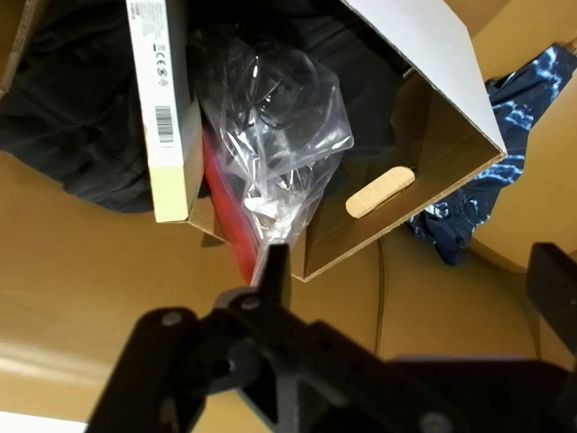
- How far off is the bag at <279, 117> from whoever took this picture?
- Around 16.1 inches.
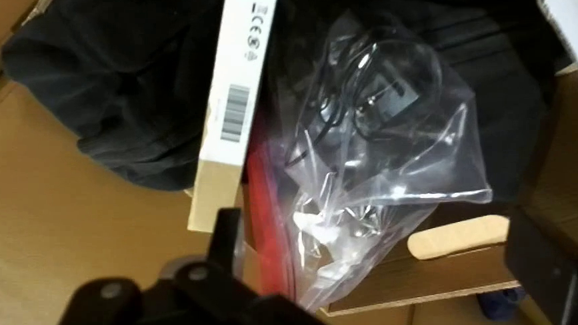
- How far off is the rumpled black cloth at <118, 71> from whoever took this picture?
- Around 14.5 inches.
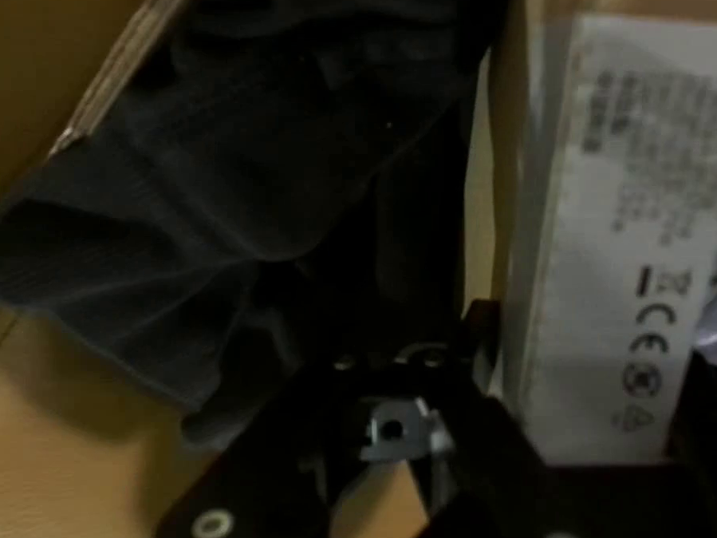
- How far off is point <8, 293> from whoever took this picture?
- Around 6.9 inches.
